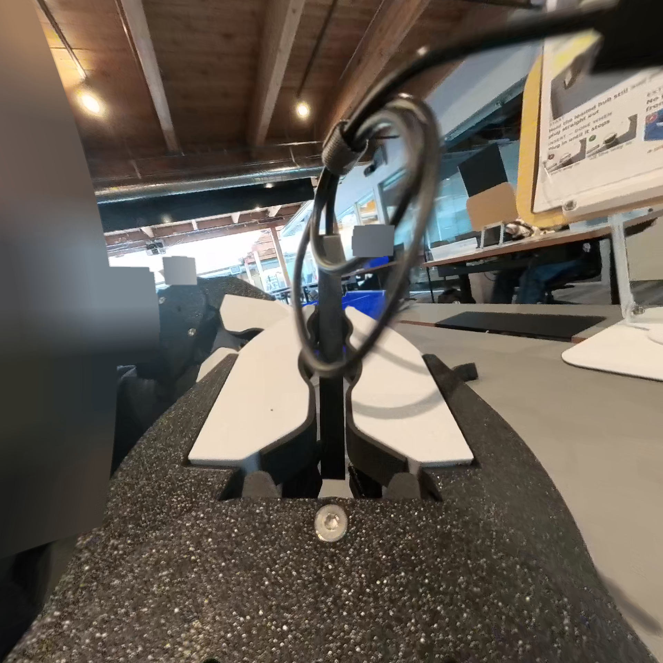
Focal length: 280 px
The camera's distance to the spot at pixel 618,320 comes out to 38.6 centimeters.
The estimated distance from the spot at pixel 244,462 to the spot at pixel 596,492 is 21.3 centimeters.
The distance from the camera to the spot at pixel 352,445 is 7.3 centimeters.
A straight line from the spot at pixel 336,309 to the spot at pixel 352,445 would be 6.1 centimeters long.
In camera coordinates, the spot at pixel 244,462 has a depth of 6.2 centimeters.
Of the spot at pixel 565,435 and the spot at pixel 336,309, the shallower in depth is the spot at pixel 336,309.
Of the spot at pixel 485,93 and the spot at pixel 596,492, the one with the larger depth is the spot at pixel 485,93.
